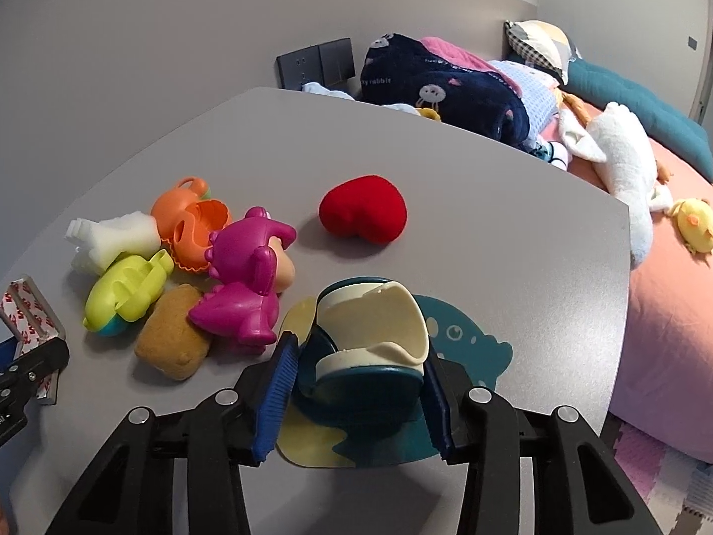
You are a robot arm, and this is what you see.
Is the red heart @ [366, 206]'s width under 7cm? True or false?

true

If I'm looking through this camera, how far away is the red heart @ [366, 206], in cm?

15.7

